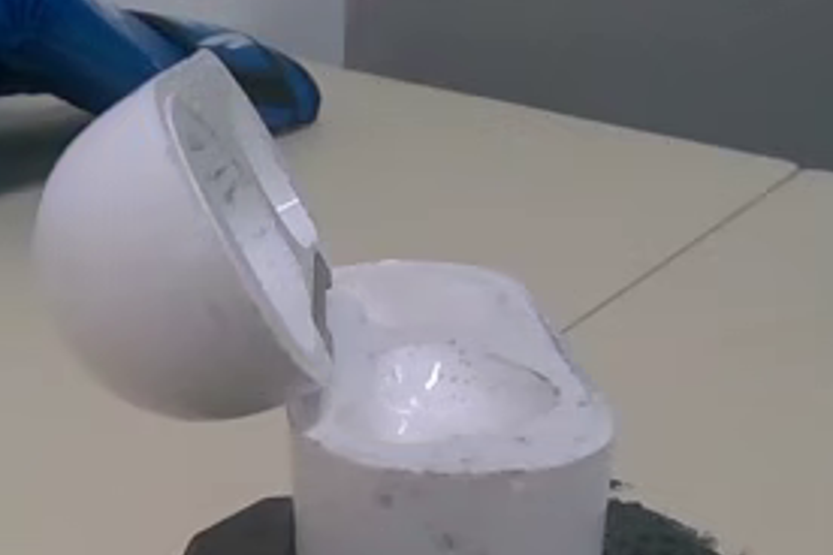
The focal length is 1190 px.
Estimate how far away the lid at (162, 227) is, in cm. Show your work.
Physical span: about 2.1 cm
Endpoints: (106, 114), (254, 411)
Span in the image = sqrt((254 - 106)^2 + (411 - 114)^2) = 332 px
Distance from the camera = focal length * physical span / span in the image = 1190 * 2.1 / 332 = 7.5 cm
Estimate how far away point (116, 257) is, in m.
0.071
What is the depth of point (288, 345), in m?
0.073
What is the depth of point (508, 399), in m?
0.076
